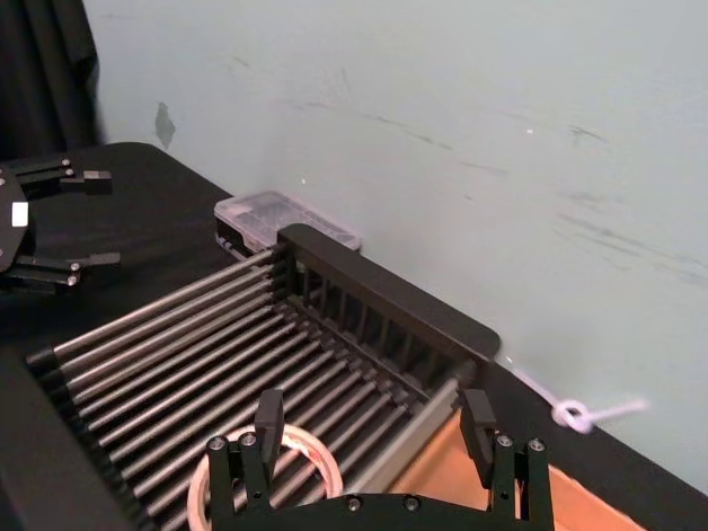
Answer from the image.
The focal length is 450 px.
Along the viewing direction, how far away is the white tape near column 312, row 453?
29.6 cm
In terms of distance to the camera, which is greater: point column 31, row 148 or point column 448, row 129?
point column 31, row 148
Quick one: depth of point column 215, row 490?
13.9 cm
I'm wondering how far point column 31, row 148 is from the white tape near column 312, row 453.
84.9 cm
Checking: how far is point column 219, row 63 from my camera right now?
56.8 cm
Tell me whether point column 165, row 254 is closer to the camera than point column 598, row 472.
no
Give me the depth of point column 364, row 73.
40.9 cm
